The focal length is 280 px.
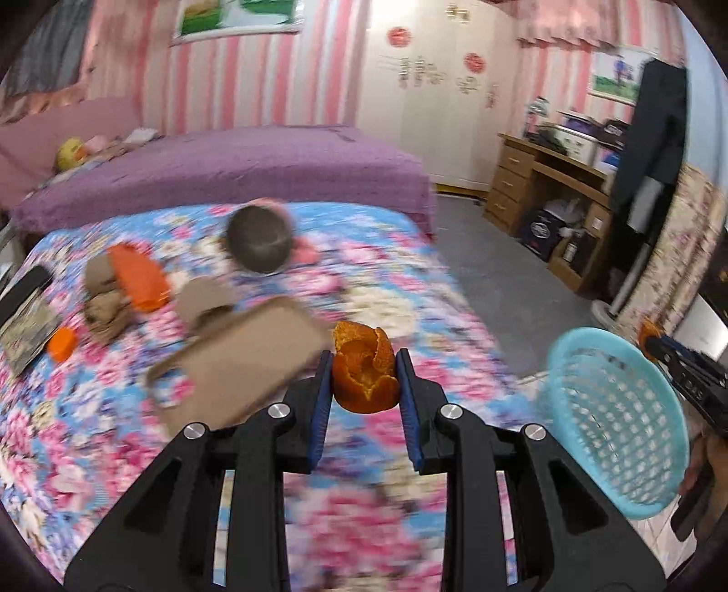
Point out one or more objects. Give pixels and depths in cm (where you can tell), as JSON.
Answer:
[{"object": "curled orange peel", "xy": [364, 373], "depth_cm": 10.6}, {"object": "tipped pink cup", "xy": [259, 246], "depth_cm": 30.4}, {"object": "orange wrapper", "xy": [136, 277], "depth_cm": 21.6}, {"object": "flowered bedspread", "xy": [113, 410]}, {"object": "orange cap", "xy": [61, 344]}, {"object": "brown cardboard tray", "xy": [236, 364], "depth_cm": 18.8}]

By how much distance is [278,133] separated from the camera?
1.51 meters

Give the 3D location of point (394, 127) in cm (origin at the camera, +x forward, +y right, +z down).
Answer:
(209.6, 26.3, -137.3)

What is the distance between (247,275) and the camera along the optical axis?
27.6 centimetres

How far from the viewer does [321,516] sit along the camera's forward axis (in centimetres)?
11.5

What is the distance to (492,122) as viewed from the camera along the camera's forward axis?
219.6 cm

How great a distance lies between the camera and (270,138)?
4.244 feet

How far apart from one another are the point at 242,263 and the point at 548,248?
1.94m

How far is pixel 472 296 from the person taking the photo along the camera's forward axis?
3.931ft

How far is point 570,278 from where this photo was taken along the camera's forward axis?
1.40 meters

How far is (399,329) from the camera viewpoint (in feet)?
0.78

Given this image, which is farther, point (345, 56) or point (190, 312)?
point (345, 56)

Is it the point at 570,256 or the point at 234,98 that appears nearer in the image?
the point at 570,256

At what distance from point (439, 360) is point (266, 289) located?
0.567 feet

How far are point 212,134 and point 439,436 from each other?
2279 millimetres

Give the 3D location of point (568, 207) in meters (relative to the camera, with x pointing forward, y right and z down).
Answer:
(1.480, 1.396, -0.561)

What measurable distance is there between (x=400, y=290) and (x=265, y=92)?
2.84 m

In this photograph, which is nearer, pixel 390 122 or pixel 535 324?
pixel 535 324
